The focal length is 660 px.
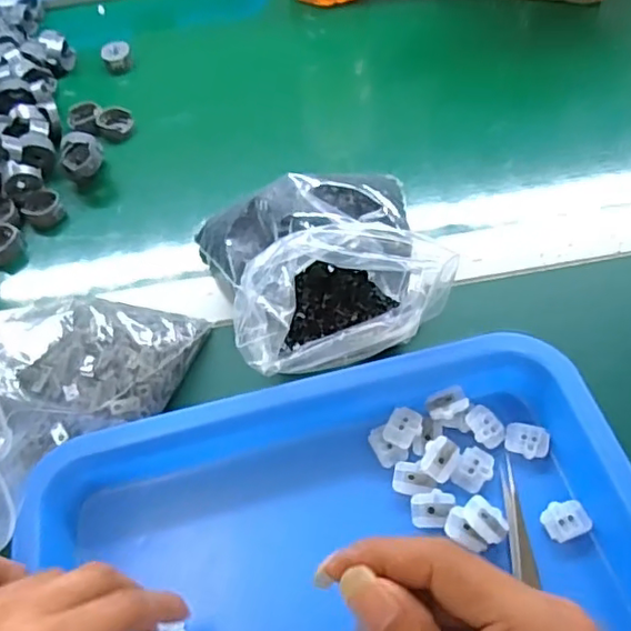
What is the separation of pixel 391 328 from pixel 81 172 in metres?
0.274

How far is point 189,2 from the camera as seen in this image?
2.269ft

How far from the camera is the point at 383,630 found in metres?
0.196

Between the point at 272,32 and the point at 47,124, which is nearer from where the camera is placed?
the point at 47,124

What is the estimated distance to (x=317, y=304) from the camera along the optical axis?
0.396 m

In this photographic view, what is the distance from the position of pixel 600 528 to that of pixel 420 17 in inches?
21.66

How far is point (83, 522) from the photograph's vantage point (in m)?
0.327

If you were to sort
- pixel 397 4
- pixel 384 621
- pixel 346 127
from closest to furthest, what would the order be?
pixel 384 621
pixel 397 4
pixel 346 127

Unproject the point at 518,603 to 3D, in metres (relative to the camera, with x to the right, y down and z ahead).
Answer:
(0.059, 0.083, 0.188)

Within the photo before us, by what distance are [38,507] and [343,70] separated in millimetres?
566

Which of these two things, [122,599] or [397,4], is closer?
[122,599]

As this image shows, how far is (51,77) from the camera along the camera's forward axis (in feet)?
1.869

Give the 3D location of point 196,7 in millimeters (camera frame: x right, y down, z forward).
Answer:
(-125, -324, 694)

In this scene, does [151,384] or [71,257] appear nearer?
[151,384]

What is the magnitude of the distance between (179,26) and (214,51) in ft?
0.142

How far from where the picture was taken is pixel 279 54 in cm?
70.8

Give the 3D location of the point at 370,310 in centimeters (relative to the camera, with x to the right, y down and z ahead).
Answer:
(3.3, -0.3, 39.4)

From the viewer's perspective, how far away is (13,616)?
22.3 centimetres

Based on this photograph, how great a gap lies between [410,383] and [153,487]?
14.8 cm

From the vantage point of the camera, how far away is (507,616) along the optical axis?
0.614 ft

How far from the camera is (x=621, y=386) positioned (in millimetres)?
370

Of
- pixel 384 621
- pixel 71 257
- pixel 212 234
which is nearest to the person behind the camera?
pixel 384 621

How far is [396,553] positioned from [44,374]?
0.792 feet
